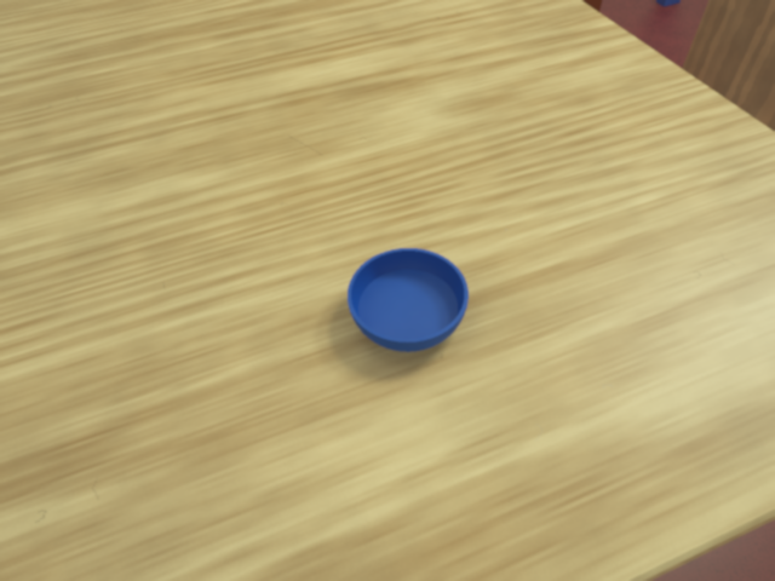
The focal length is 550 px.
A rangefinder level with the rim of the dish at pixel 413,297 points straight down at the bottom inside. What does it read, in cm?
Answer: 1.3 cm.
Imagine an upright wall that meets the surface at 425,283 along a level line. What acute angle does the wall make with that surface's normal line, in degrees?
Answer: 0°.
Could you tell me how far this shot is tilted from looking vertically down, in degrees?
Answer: 39°.
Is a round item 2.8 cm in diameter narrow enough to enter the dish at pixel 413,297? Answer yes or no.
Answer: Yes.
